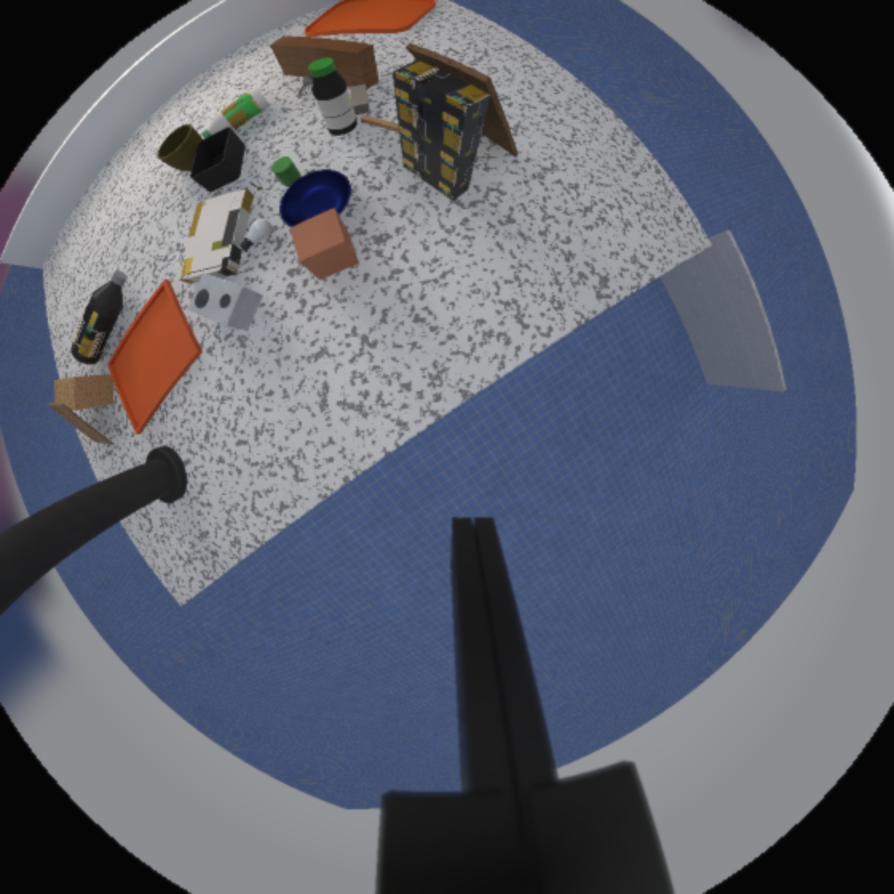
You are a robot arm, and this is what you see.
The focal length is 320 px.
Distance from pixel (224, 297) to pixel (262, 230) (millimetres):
101
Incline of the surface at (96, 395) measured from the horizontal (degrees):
90
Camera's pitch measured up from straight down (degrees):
12
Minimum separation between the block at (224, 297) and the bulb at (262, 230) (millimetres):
45
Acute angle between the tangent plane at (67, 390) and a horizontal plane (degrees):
2
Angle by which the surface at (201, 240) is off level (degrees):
0
